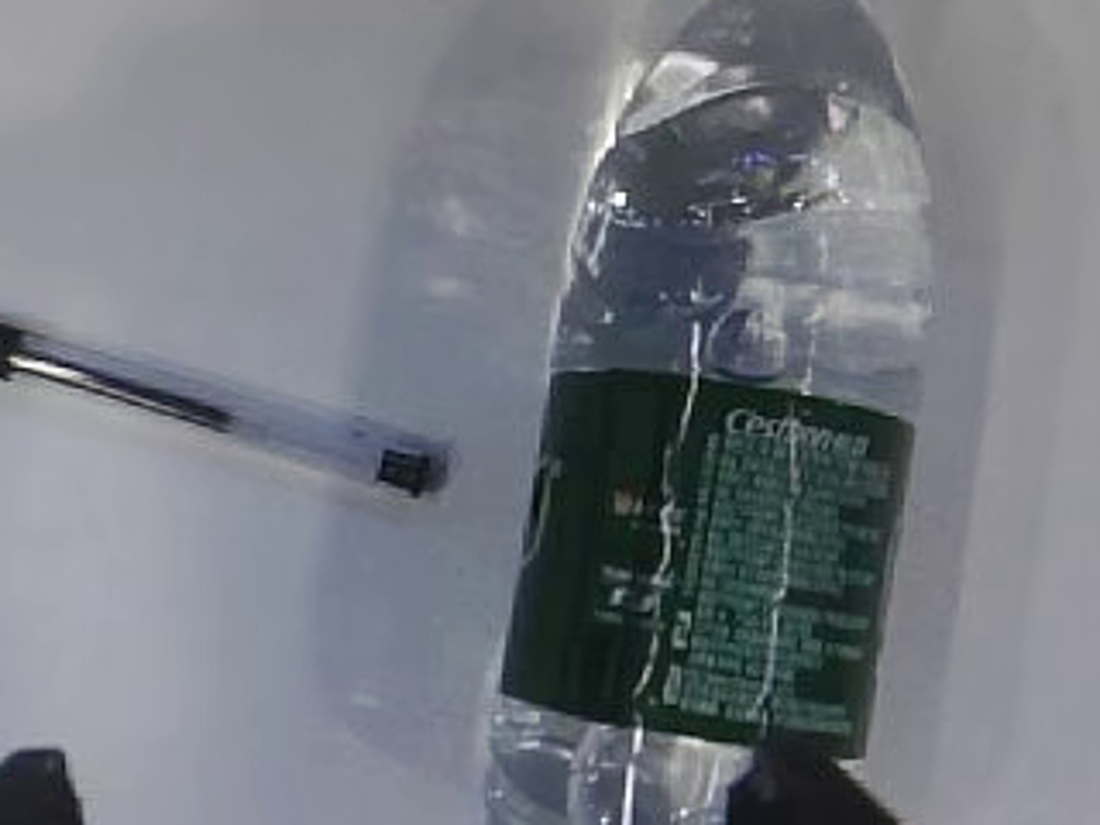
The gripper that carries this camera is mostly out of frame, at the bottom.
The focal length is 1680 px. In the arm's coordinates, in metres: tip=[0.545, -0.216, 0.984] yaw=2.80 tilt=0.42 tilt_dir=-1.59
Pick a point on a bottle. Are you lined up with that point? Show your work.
Bottle: pixel (727, 434)
Going straight down, the gripper lands at: (508, 572)
Error right in the picture ≈ 0.034 m
Error up in the picture ≈ 0.023 m
Picture right, in the arm's axes = (cos(yaw), sin(yaw)) = (cos(2.80), sin(2.80)) = (-0.942, 0.335)
Picture up, in the arm's axes = (-sin(yaw), cos(yaw)) = (-0.335, -0.942)
Move = error right · picture right + error up · picture up = 0.034 · (-0.942, 0.335) + 0.023 · (-0.335, -0.942) = (-0.040, -0.010) m
New position = tip + move = (0.545, -0.216) + (-0.040, -0.010) = (0.505, -0.226) m
Length of the move = √((-0.040)² + (-0.010)²) = 0.041 m
Lined up (within 0.02 m)? 0.041 ≥ 0.02, so no
